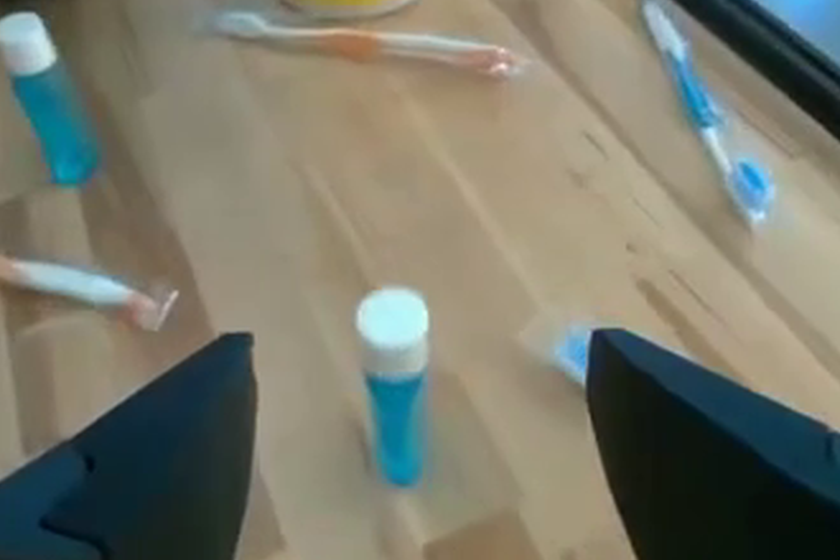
Looking down the gripper's axis, the fingertips are behind the white-capped tube at (393, 380) by 12.9 centimetres.
